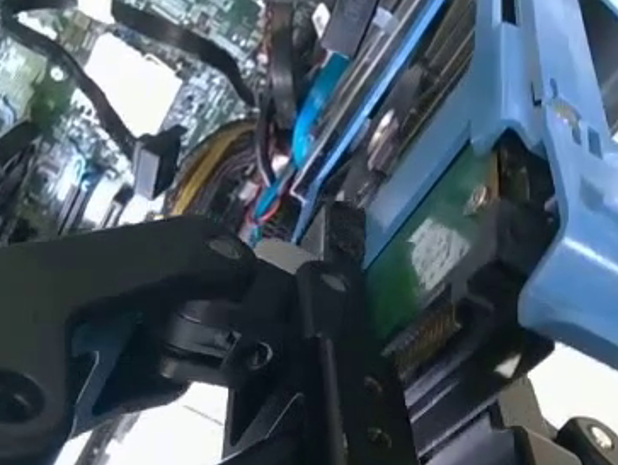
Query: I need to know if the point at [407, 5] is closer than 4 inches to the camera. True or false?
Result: false
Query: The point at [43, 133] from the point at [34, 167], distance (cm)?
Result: 2.3 centimetres
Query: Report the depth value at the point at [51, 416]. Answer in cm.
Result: 6.7 centimetres
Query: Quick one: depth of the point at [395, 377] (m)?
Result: 0.094 metres
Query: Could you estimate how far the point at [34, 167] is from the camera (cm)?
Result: 39.7 centimetres
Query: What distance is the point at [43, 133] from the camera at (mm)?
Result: 386 millimetres
